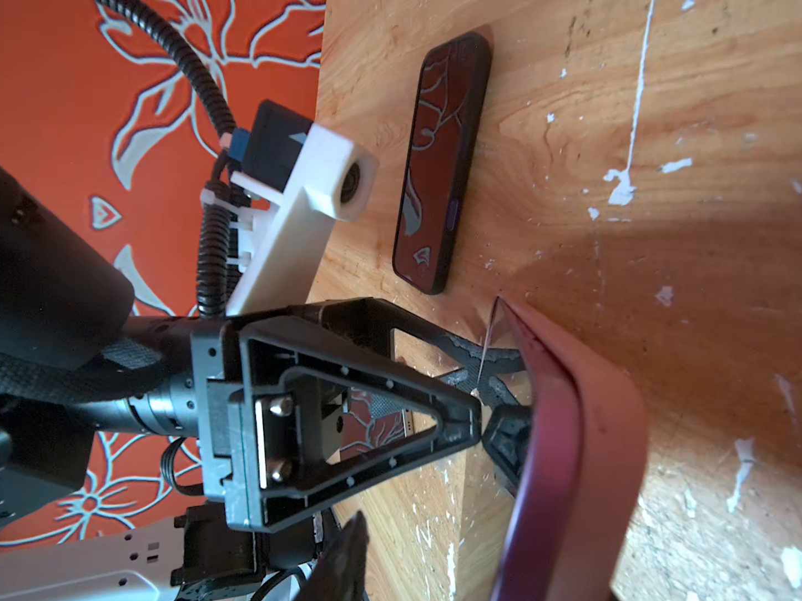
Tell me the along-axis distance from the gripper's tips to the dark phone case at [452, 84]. Around 8.3 in forward.
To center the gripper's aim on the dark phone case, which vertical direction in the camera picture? Up, in the camera frame.
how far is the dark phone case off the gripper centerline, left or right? About 0.1 in to the right.
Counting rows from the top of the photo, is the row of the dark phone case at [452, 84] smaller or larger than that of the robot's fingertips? The row number is smaller for the dark phone case at [452, 84].
